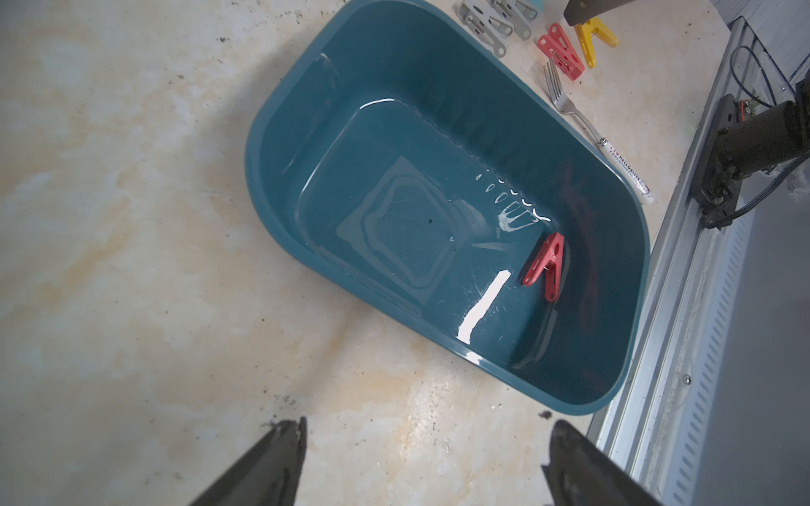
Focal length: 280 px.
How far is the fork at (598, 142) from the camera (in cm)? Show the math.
Actual size ≈ 16.8 cm
Opposite edges: (544, 71), (645, 203)
Apparent size = √((645 - 544)² + (203 - 71)²) = 166 px
Depth = focal length · actual size / apparent size = 280 · 16.8 / 166 = 28.3 cm
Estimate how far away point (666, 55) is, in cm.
37.5
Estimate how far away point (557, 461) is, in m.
0.085
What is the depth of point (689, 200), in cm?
34.3
